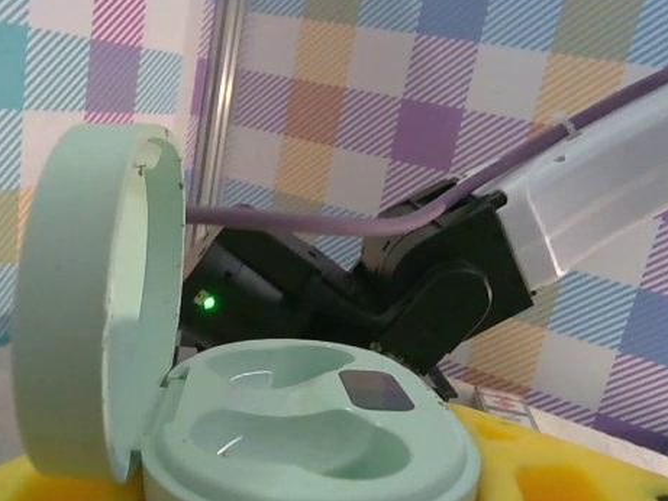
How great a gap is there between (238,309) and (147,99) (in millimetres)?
596

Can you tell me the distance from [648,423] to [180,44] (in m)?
0.814

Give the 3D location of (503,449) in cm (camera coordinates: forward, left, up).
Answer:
(7.3, -2.1, -2.5)

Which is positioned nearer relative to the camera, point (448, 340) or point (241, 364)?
point (241, 364)

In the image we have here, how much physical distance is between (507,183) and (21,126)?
1.781 feet

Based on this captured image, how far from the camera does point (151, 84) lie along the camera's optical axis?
76.9cm

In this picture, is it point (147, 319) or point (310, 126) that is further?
point (310, 126)

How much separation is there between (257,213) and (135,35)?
56.1cm

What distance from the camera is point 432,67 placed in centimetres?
77.8

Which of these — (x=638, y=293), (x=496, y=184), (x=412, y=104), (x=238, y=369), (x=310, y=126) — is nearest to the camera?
(x=238, y=369)

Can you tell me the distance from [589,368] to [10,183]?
2.456 ft

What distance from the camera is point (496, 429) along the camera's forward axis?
0.080 m

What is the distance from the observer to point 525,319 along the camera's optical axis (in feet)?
2.596

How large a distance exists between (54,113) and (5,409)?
329mm

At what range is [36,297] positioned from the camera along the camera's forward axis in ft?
0.175

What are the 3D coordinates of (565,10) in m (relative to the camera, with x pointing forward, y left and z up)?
(0.705, -0.287, 0.298)

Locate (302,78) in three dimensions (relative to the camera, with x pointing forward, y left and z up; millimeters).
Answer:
(850, 48, 260)

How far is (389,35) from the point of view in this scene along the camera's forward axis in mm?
791

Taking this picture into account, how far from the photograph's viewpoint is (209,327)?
26.6 cm

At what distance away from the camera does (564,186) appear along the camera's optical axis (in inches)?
10.64

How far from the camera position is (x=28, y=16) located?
0.566 m

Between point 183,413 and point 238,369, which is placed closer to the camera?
point 183,413

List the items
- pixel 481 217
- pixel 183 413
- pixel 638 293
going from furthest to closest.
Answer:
pixel 638 293 → pixel 481 217 → pixel 183 413
